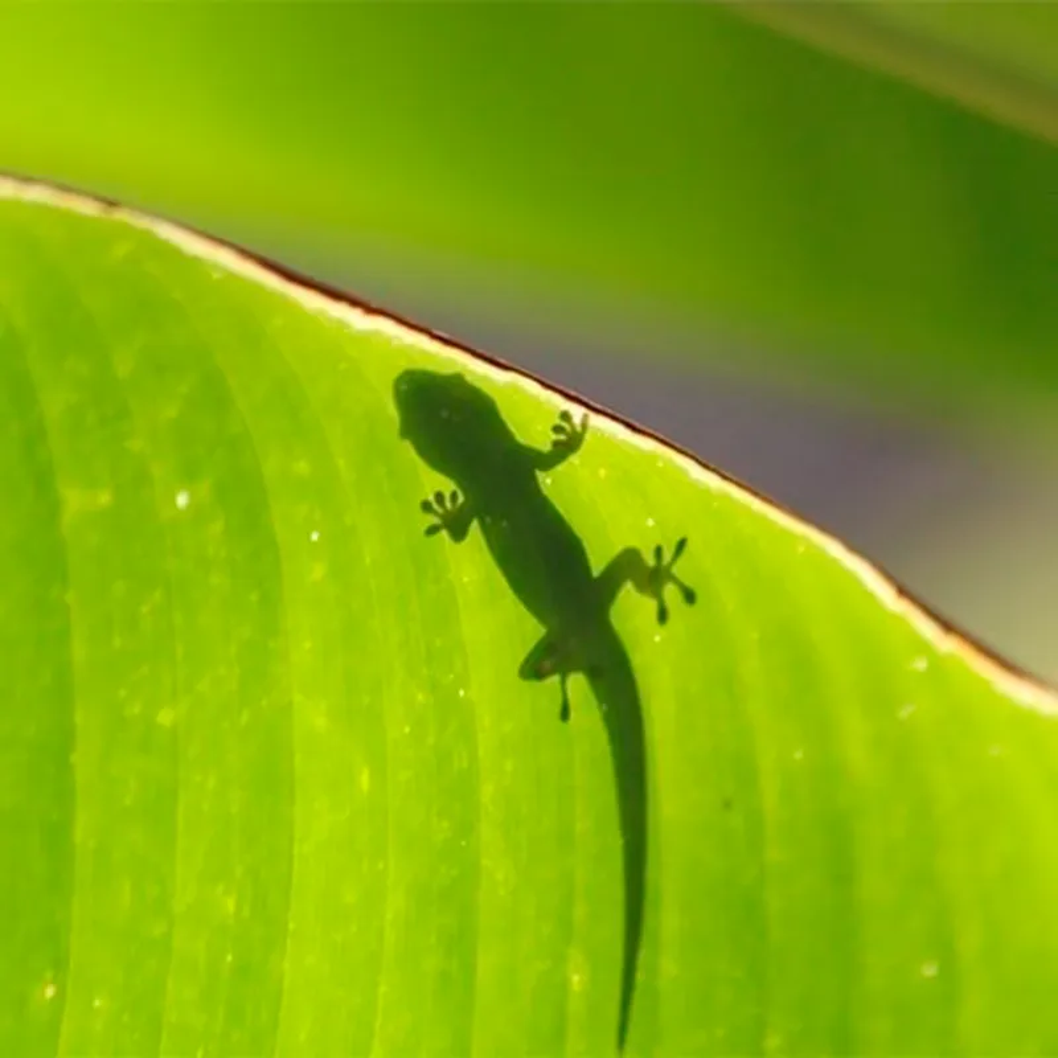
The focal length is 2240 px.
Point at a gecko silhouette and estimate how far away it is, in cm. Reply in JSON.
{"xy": [546, 582], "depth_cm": 32.4}
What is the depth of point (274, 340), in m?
0.31
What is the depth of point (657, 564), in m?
0.32
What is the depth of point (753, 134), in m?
0.35
